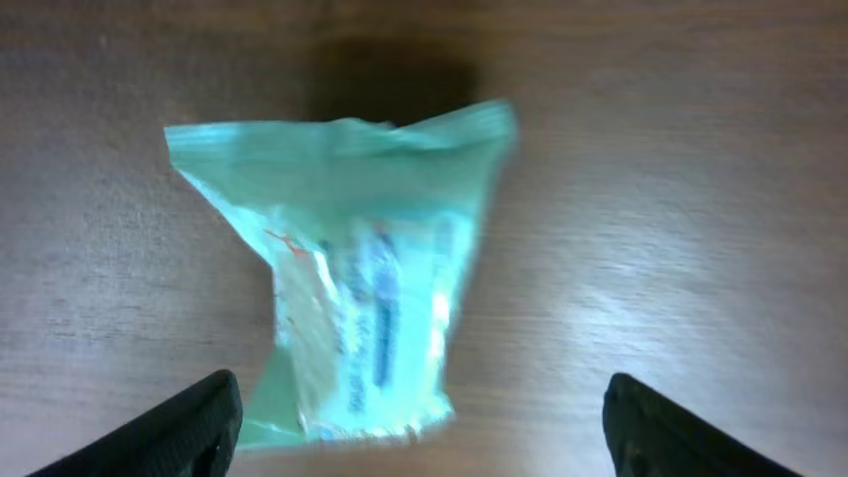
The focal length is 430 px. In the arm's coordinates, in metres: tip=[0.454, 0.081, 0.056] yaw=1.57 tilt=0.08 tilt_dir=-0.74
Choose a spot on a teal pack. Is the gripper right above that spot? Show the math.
Teal pack: at (351, 196)
Going straight down, the gripper lands at: (431, 250)
Gap right in the picture ~ -0.018 m
Gap up in the picture ~ 0.035 m
Picture right, in the arm's axes = (cos(yaw), sin(yaw)) = (cos(1.57), sin(1.57)) = (0.001, 1.000)
Picture up, in the arm's axes = (-sin(yaw), cos(yaw)) = (-1.000, 0.001)
Move = gap right * picture right + gap up * picture up = -0.018 * (0.001, 1.000) + 0.035 * (-1.000, 0.001) = (-0.035, -0.018) m
New position = tip + move = (0.454, 0.081) + (-0.035, -0.018) = (0.419, 0.063) m
Length of the move = sqrt((-0.035)**2 + (-0.018)**2) = 0.039 m
Lined up (within 0.02 m)? 0.039 >= 0.02, so no
